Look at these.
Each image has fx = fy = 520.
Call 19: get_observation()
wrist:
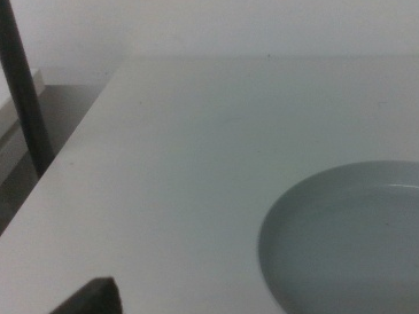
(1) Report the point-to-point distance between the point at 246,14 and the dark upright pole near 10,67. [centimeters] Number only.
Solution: 26.5
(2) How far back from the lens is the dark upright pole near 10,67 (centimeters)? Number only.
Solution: 42.6
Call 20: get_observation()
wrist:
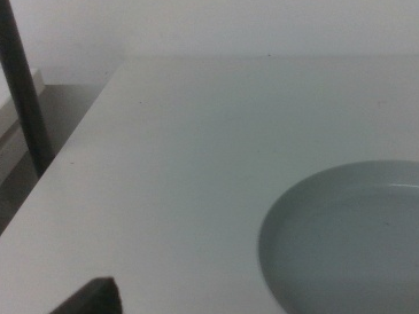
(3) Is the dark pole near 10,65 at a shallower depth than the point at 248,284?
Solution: no
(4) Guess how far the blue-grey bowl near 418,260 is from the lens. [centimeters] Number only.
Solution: 30.6
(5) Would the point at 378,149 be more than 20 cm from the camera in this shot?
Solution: yes
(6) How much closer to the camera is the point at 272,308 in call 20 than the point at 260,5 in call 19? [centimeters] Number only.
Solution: 28.7
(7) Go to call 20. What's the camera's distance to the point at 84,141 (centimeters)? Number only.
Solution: 47.7
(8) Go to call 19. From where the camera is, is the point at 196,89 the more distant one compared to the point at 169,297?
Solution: yes
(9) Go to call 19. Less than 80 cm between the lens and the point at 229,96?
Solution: yes
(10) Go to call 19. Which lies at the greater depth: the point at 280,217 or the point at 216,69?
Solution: point at 216,69
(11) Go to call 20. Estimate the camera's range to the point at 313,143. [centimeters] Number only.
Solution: 43.8
